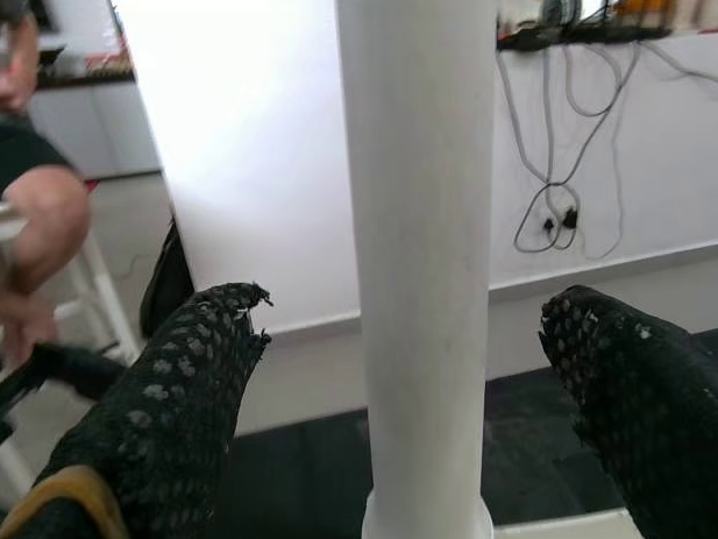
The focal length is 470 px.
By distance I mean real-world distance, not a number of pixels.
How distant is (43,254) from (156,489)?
1.123m

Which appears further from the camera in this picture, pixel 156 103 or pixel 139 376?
pixel 156 103

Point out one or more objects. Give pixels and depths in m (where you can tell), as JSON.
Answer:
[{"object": "leg", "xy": [423, 261]}, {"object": "person", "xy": [32, 203], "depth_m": 0.939}]

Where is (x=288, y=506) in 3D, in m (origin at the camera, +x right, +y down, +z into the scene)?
(-0.035, 0.119, 0.235)

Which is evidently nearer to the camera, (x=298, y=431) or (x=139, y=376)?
(x=139, y=376)

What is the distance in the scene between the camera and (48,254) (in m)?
0.984

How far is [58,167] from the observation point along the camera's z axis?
0.978m

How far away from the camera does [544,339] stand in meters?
0.101

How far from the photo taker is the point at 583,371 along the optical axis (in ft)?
0.275

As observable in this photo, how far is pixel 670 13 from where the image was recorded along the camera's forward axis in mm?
1367

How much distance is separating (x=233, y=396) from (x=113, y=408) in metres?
0.022

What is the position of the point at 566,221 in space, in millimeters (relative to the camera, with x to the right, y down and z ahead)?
(692, -159, 1552)

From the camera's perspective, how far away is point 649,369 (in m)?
0.071

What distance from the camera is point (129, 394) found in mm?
64

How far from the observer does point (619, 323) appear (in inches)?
3.18

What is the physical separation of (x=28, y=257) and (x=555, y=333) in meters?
1.164

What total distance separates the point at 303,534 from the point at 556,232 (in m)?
1.530

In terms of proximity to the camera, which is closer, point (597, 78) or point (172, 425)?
point (172, 425)
